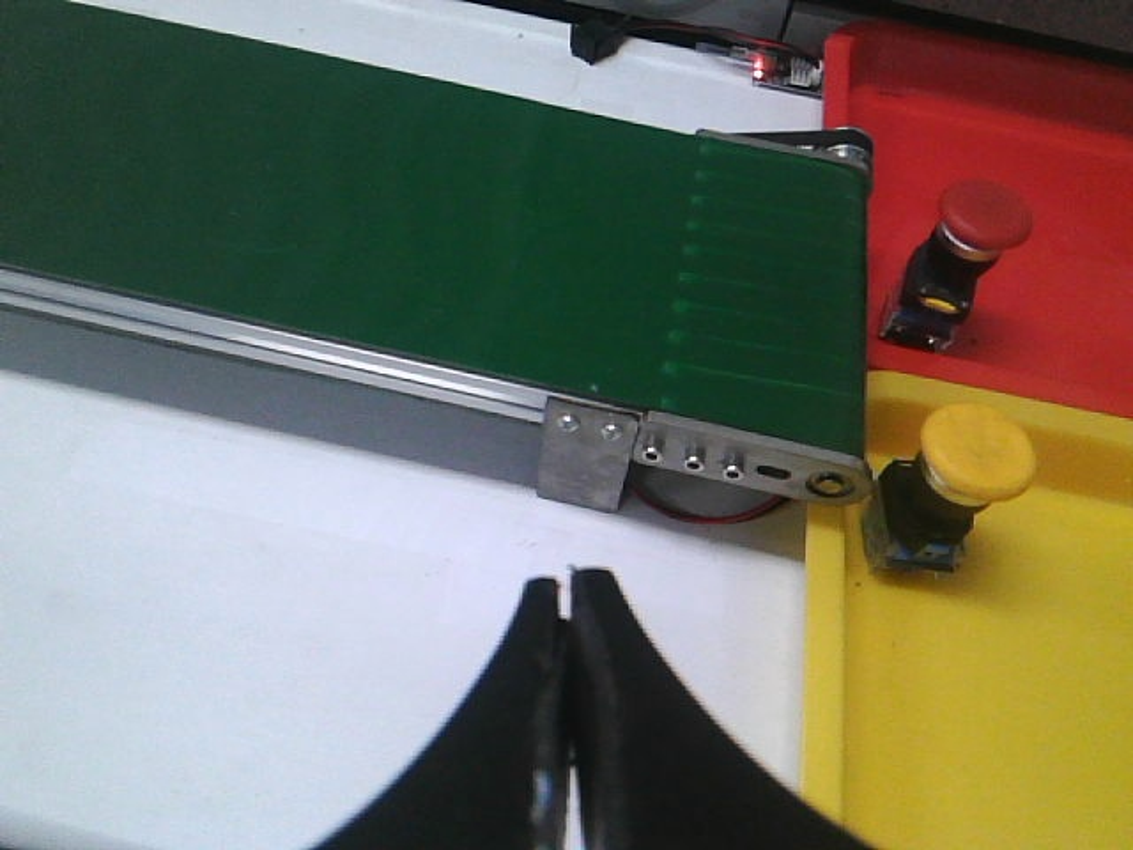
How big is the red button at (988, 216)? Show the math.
True size ≈ 3.6 cm
Edge pixels: (942, 216), (1031, 216)
Size in the image = 1031 − 942 = 89 px
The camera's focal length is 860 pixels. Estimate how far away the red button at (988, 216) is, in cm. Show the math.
Depth = focal length × true size / size in the image = 860 × 3.6 / 89 = 34.8 cm
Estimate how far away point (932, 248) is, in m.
0.38
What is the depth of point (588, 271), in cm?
33.4
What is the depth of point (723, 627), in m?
0.33
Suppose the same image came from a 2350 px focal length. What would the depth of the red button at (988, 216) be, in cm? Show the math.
Depth = focal length × true size / size in the image = 2350 × 3.6 / 89 = 95.1 cm
